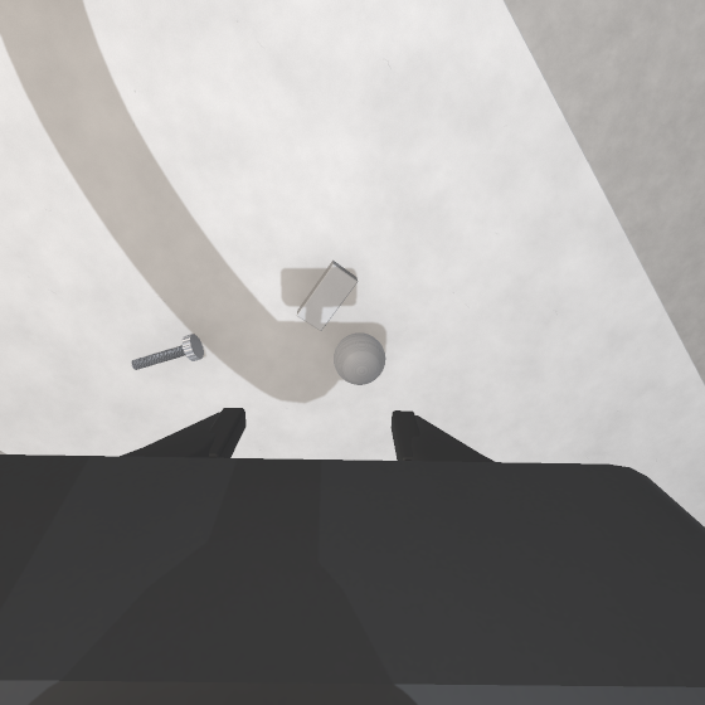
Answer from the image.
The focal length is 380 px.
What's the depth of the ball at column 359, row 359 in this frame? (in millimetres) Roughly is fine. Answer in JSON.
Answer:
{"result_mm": 390}
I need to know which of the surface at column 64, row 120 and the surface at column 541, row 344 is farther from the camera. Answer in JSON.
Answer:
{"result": "surface at column 541, row 344"}
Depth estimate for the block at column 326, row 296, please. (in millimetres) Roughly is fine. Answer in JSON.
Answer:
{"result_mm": 393}
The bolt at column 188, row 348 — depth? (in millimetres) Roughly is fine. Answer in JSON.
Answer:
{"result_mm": 399}
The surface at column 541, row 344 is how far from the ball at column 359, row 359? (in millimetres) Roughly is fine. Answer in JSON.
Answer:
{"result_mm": 231}
